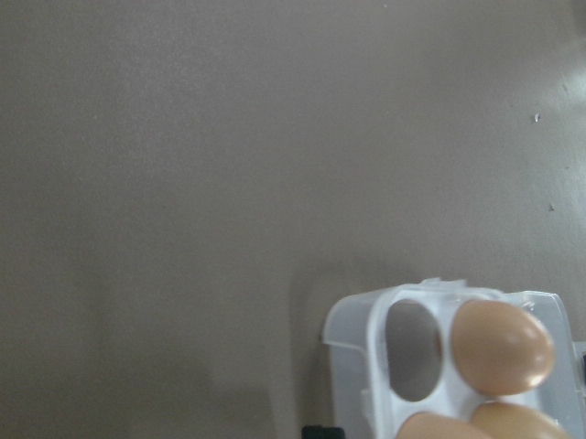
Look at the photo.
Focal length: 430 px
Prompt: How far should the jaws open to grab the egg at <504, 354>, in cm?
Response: About 4.2 centimeters

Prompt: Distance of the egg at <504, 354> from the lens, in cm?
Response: About 17.6 centimeters

